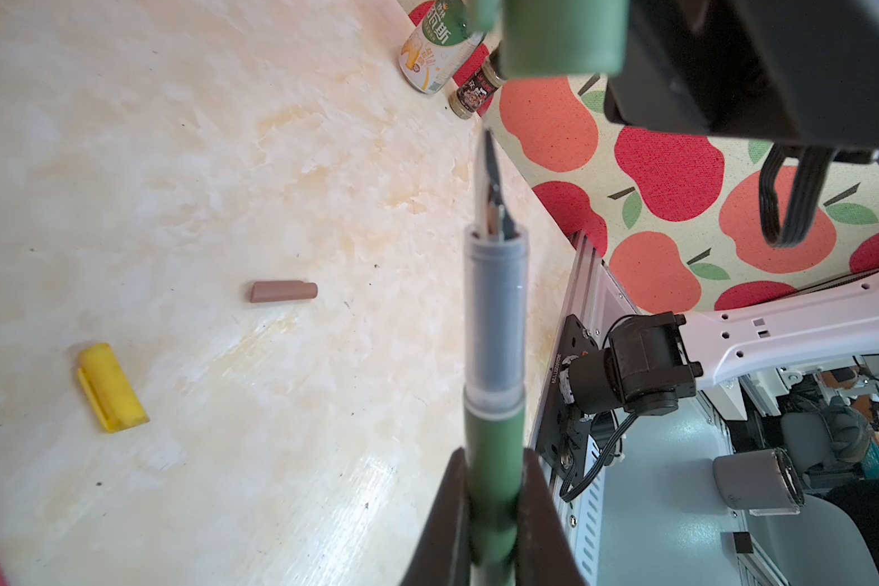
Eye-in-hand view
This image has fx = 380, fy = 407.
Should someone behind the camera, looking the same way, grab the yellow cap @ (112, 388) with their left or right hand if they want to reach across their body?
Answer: right
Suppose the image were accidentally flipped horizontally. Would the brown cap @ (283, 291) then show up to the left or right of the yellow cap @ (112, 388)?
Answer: left
